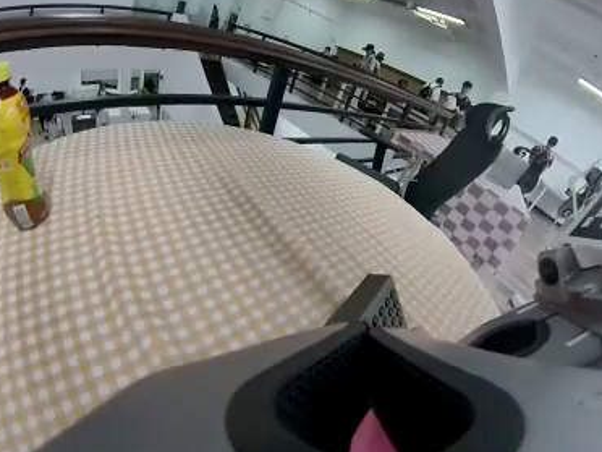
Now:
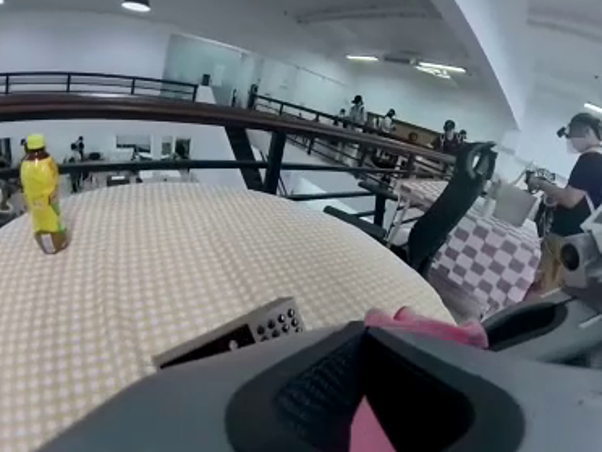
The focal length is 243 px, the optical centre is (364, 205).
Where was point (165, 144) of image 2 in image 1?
[134, 79]
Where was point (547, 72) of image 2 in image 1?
[547, 40]
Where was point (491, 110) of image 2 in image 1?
[484, 69]
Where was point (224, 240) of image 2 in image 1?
[247, 193]
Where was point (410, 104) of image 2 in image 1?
[399, 49]
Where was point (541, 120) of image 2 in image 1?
[534, 88]
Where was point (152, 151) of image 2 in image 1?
[120, 86]
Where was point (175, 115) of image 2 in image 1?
[168, 40]
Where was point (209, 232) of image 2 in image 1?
[227, 183]
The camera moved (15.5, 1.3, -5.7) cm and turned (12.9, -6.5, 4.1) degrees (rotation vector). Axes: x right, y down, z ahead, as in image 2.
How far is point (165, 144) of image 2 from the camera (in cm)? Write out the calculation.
In image 1: (134, 79)
Lens distortion: too large to triangulate
Depth by eye ≈ 537.7 cm
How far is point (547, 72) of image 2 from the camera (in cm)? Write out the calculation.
In image 1: (547, 40)
Lens distortion: too large to triangulate
Depth by eye ≈ 461.5 cm
